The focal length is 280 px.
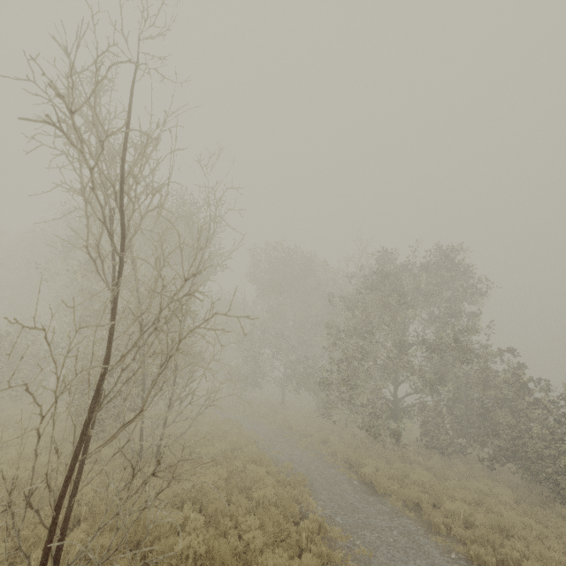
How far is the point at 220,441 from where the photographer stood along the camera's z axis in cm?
1272

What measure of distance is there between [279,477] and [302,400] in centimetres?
2585

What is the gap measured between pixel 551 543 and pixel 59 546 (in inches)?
469

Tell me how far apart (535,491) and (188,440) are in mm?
15300

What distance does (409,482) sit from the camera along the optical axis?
12.0 m

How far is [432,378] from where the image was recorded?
13.9 metres

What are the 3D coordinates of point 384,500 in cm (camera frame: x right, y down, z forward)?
(366, 785, 1023)

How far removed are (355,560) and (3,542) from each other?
287 inches

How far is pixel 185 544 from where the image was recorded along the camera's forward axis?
220 inches

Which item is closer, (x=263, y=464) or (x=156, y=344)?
(x=263, y=464)

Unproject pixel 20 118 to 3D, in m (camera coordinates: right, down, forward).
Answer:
(-3.24, -2.03, 3.49)

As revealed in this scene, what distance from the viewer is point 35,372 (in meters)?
15.9

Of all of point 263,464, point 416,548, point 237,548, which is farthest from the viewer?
point 263,464

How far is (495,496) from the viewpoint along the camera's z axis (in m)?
11.0

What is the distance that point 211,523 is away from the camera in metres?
7.06

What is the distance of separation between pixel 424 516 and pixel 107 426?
11.7 meters

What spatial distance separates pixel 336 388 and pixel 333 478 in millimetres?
6773

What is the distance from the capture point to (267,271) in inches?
1182

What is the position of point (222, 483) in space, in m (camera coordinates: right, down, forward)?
(-1.92, 6.34, 8.96)

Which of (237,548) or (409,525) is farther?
(409,525)

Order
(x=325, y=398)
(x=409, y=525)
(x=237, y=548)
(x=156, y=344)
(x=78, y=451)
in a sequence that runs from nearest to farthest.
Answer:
(x=78, y=451) < (x=237, y=548) < (x=409, y=525) < (x=156, y=344) < (x=325, y=398)

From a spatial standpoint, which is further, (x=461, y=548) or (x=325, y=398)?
(x=325, y=398)

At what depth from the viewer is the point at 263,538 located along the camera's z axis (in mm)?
6461
